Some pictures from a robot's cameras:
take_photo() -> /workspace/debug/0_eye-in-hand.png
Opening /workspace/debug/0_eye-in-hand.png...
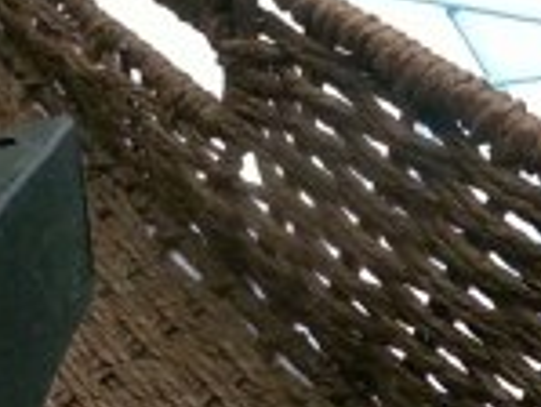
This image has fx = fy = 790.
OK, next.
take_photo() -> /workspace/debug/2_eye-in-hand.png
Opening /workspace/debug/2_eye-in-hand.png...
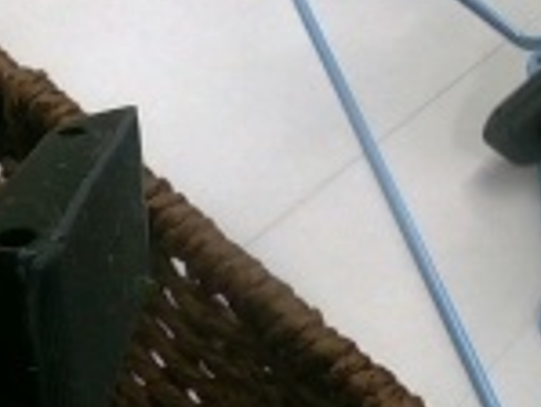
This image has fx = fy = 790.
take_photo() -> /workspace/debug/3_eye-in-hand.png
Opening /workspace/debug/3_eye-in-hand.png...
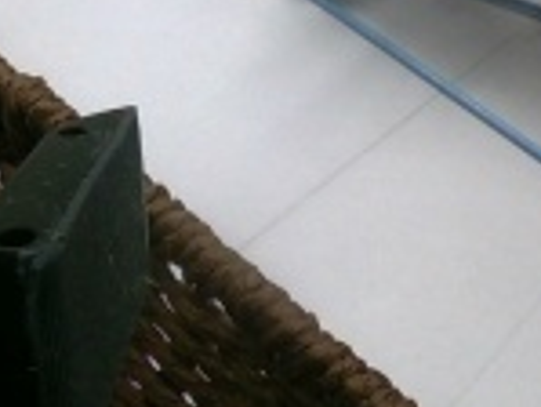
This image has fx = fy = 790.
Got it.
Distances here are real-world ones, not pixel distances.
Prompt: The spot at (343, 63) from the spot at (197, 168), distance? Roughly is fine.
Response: Between the spot at (343, 63) and the spot at (197, 168), the distance is 92 mm.

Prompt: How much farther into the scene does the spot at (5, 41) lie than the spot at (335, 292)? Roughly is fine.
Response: The spot at (5, 41) sits deeper in the scene than the spot at (335, 292), by 50 mm.

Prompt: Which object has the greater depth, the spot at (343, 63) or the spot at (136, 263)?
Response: Comparing how far the spot at (343, 63) and the spot at (136, 263) are from the camera, the farther is the spot at (343, 63).

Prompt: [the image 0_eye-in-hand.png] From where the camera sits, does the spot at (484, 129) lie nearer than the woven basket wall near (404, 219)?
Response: yep

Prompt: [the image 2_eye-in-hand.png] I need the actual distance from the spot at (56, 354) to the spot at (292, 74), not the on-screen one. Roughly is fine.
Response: The segment joining the spot at (56, 354) and the spot at (292, 74) has a length of 271 mm.

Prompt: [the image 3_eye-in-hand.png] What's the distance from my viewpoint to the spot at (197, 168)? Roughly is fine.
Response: The picture puts the spot at (197, 168) at a depth of 304 mm.

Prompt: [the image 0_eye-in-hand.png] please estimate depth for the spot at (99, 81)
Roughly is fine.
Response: The spot at (99, 81) has a depth from the camera of 261 mm.

